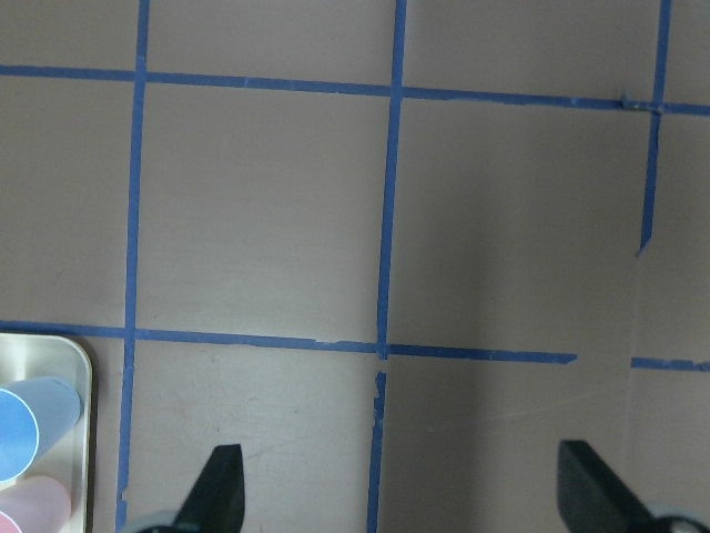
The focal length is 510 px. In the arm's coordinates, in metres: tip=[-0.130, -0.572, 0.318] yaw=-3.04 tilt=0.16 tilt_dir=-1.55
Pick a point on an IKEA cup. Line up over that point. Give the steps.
IKEA cup: pixel (40, 408)
Spot straight below the gripper: (370, 346)
Error right in the image: about -0.269 m
Error up in the image: about -0.038 m
Image right, in the arm's axes = (cos(yaw), sin(yaw)) = (cos(-3.04), sin(-3.04)) = (-0.995, -0.101)
Image up, in the arm's axes = (-sin(yaw), cos(yaw)) = (0.101, -0.995)
Move = error right * image right + error up * image up = -0.269 * (-0.995, -0.101) + (-0.038) * (0.101, -0.995) = (0.264, 0.065) m
Target = tip + move = (-0.130, -0.572) + (0.264, 0.065) = (0.134, -0.507) m
Length of the move = sqrt(0.264^2 + 0.065^2) = 0.272 m
Lined up to begin with (within 0.02 m)? 0.272 >= 0.02, so no
